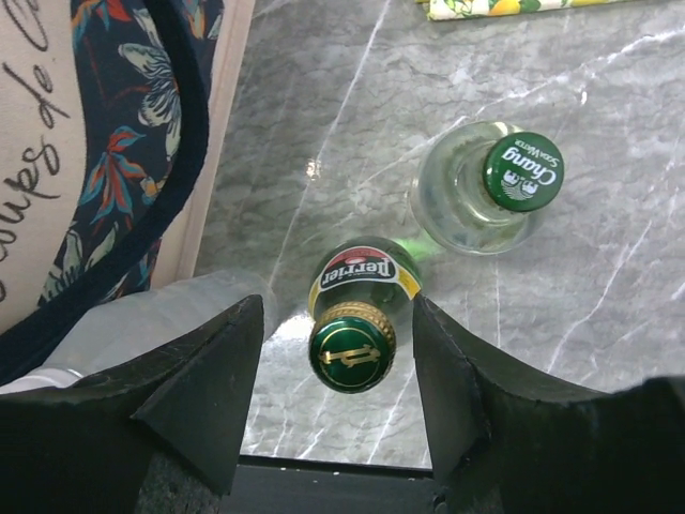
The separation between the fingertips and the black strap measures 12.0 cm.
